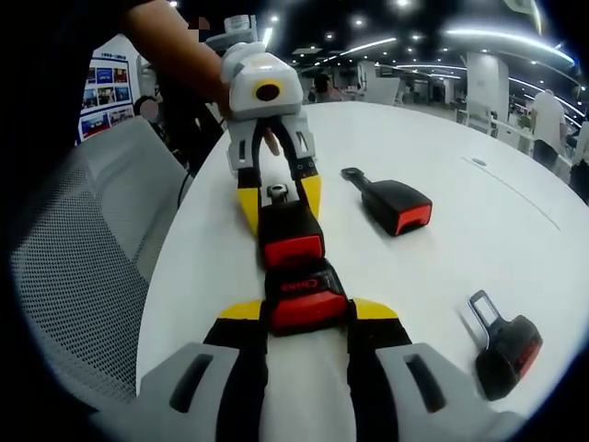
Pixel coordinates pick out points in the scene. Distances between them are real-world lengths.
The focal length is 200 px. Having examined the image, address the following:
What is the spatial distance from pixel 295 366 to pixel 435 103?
6.410 m

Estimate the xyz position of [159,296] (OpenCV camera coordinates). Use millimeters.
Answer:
(-141, 77, 146)

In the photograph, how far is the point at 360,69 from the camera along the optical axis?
4.331m

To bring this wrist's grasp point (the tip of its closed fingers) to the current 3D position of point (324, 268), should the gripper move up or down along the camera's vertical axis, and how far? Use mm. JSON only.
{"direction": "up", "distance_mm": 29}

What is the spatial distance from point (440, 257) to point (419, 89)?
6.235 meters

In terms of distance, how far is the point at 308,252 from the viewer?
0.485 ft

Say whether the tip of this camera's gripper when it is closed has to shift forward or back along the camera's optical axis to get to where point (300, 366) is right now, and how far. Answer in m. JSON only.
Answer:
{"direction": "back", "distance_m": 0.028}

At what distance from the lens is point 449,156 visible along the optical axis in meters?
0.364

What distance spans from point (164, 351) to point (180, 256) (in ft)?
0.376

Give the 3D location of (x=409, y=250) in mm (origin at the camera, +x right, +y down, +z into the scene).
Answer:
(103, 30, 162)

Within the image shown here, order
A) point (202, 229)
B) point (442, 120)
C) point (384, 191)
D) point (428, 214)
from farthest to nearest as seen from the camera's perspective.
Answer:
point (442, 120) > point (202, 229) > point (384, 191) > point (428, 214)

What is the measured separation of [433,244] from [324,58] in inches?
256.22

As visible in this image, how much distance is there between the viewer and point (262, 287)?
5.98 inches

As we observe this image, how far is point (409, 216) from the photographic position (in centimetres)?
16.1

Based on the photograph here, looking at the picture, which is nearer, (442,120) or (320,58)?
(442,120)

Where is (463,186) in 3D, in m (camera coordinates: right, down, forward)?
(0.281, -0.056, 0.246)

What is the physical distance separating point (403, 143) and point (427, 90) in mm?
5919

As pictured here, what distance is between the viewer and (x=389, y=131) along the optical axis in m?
0.535

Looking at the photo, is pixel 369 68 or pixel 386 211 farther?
pixel 369 68

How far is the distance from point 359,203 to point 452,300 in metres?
0.157

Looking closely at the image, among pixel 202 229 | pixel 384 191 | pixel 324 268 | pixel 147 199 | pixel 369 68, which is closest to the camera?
pixel 324 268

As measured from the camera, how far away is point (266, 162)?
1.277 feet

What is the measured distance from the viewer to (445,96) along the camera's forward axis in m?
3.502

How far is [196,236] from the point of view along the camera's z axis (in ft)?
0.717

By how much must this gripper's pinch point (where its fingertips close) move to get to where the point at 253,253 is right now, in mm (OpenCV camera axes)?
(-50, -27, 60)

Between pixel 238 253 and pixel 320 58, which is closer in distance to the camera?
pixel 238 253

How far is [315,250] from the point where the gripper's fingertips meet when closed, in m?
0.045
